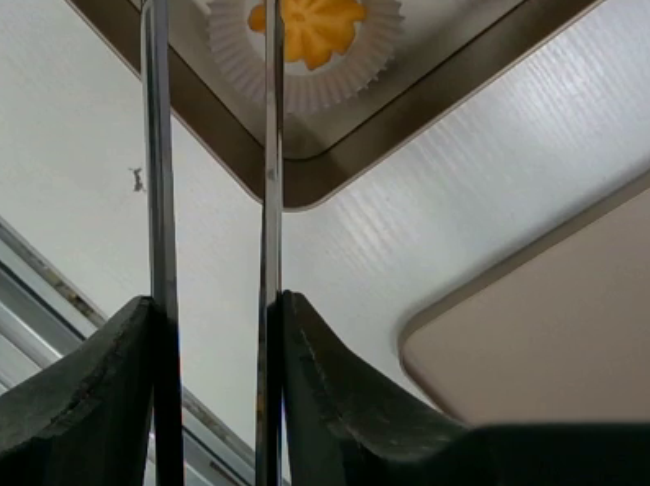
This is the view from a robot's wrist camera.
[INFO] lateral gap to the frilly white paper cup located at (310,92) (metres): right by 0.03
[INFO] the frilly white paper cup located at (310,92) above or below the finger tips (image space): above
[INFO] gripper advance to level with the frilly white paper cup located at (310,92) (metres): 0.13
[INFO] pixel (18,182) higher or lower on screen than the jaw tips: higher
